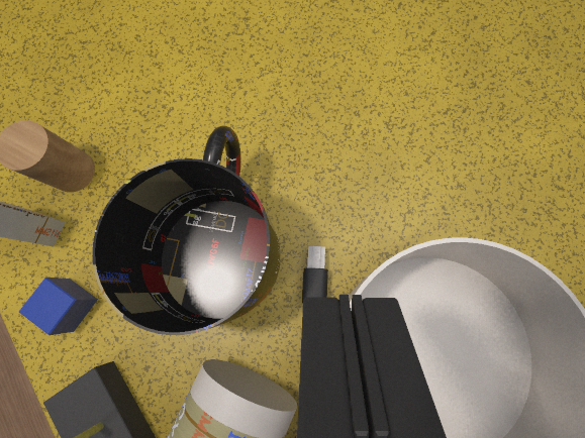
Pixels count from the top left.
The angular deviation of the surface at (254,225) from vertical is 90 degrees.
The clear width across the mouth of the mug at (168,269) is 0.086 m.
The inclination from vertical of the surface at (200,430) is 67 degrees.
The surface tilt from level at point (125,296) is 90 degrees.
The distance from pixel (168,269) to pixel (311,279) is 0.101 m.
